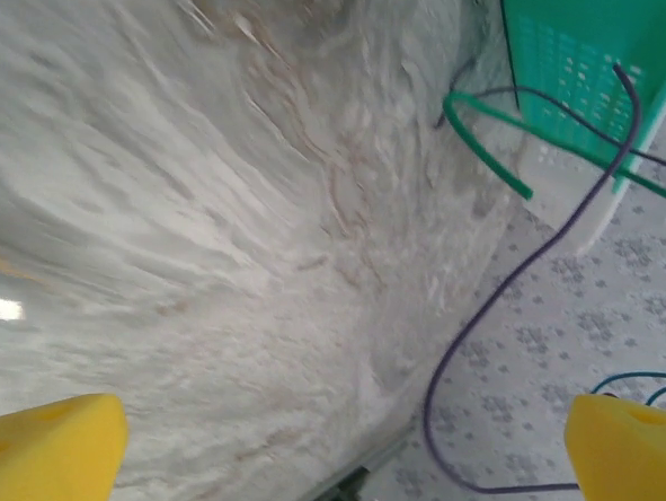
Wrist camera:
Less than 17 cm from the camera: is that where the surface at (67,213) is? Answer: Yes
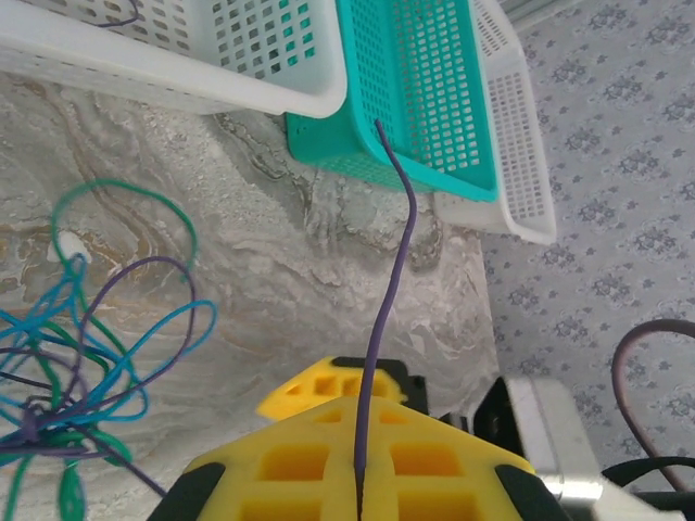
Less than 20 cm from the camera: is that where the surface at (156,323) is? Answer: No
